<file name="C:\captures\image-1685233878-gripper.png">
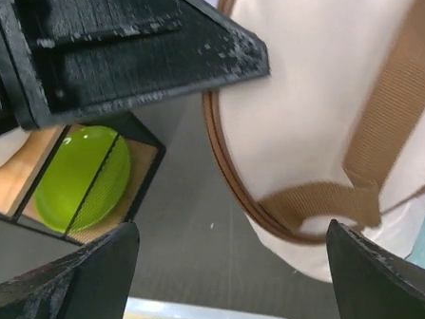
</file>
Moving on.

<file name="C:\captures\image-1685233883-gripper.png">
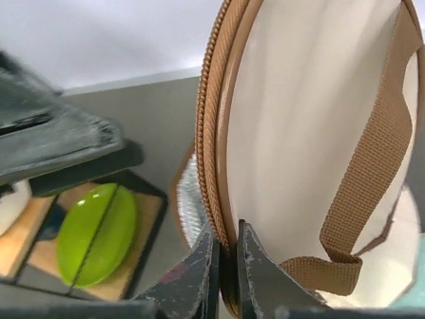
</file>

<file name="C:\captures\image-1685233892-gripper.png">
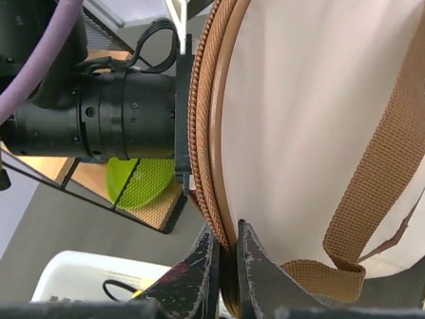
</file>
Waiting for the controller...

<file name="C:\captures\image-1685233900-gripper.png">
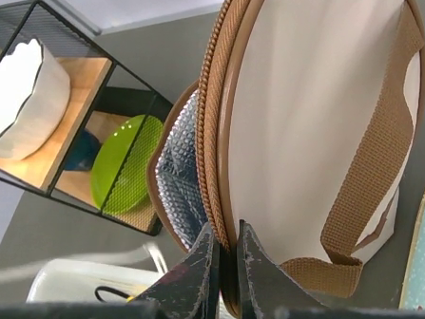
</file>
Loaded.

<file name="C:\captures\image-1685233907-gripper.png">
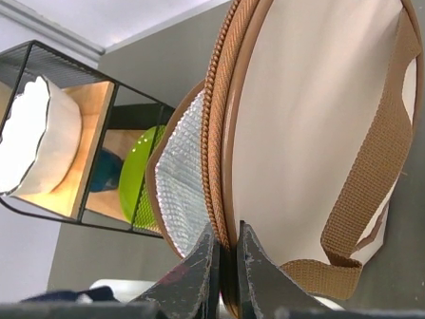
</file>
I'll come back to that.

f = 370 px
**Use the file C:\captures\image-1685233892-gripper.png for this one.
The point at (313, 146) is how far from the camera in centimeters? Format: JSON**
{"result_cm": 14.5}

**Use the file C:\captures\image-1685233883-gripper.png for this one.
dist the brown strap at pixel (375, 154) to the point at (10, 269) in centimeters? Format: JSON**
{"result_cm": 35.3}

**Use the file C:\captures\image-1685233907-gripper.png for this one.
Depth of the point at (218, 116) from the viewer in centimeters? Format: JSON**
{"result_cm": 11.8}

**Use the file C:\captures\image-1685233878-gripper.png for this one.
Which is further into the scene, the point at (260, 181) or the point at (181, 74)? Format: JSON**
{"result": "point at (260, 181)"}

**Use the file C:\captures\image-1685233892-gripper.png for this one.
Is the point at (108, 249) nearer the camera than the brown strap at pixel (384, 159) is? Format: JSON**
{"result": false}

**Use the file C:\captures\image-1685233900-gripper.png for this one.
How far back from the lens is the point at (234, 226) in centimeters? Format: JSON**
{"result_cm": 12.2}

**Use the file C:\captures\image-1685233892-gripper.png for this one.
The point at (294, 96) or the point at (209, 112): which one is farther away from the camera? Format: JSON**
{"result": "point at (294, 96)"}

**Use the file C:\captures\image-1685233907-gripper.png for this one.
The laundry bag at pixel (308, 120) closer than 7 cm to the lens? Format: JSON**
{"result": false}

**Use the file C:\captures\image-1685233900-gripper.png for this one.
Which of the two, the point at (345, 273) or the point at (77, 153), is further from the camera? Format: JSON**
{"result": "point at (77, 153)"}

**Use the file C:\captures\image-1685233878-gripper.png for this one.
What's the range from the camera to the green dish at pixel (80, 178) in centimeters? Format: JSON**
{"result_cm": 49.3}

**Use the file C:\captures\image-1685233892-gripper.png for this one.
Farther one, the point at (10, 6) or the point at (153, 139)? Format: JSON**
{"result": "point at (153, 139)"}

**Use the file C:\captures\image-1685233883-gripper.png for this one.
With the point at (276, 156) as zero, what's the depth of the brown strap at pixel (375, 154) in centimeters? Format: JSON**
{"result_cm": 3.8}

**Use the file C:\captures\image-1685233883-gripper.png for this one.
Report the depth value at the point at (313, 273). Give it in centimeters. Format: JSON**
{"result_cm": 16.4}

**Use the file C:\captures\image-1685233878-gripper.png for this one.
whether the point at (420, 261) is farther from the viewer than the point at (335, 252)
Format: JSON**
{"result": true}

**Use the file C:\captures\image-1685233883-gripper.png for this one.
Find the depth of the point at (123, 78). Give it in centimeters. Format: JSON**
{"result_cm": 77.1}

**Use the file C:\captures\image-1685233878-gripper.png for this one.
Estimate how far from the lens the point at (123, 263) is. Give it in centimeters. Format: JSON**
{"result_cm": 12.9}

